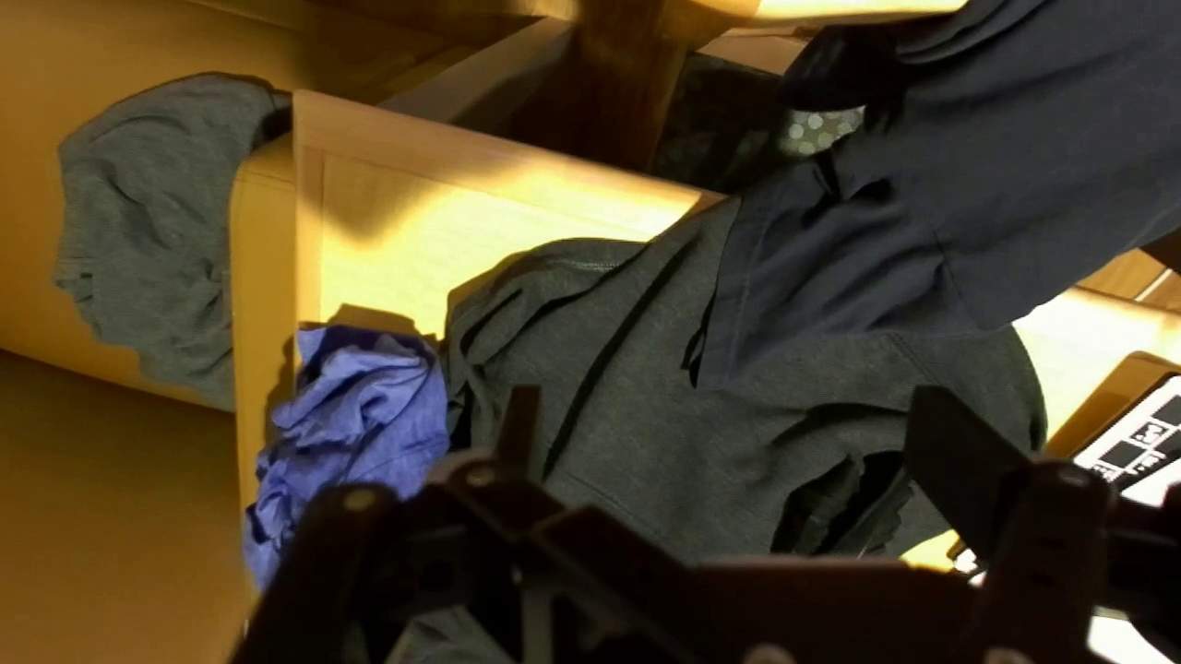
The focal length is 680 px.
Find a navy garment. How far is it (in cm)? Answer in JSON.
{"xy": [970, 202], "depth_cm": 29.2}
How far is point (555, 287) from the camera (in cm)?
39.1
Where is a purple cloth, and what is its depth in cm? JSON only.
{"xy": [359, 406], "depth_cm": 39.0}
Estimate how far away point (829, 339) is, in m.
0.410
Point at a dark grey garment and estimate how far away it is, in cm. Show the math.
Location: (153, 221)
Endpoints: (132, 349), (184, 77)
Size in the image = sqrt((184 - 132)**2 + (349 - 77)**2) = 277 px
Actual size ~ 29.6 cm
Distance from the camera = focal length * actual size / size in the image = 680 * 29.6 / 277 = 72.7 cm
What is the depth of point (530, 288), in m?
0.390
